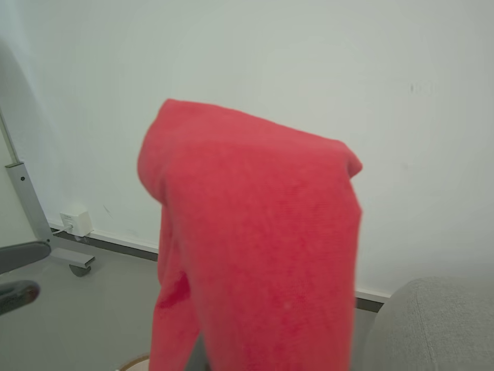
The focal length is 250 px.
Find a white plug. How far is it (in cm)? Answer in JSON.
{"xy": [76, 220], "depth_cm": 89.3}
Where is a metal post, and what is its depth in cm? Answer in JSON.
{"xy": [29, 204], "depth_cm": 75.9}
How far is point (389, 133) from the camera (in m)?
0.528
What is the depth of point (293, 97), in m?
0.554
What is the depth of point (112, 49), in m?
0.627
